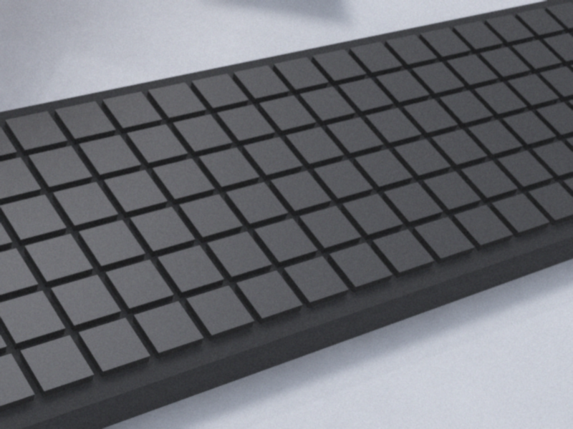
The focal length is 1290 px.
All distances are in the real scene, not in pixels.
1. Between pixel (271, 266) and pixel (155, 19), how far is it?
155 mm
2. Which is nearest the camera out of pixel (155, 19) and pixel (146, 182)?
Pixel (146, 182)
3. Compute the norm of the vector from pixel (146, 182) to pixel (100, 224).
25 mm
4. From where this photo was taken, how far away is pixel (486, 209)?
478 mm
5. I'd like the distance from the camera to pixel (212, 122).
475 mm
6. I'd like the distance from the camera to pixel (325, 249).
443 mm
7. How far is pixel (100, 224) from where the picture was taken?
428 mm
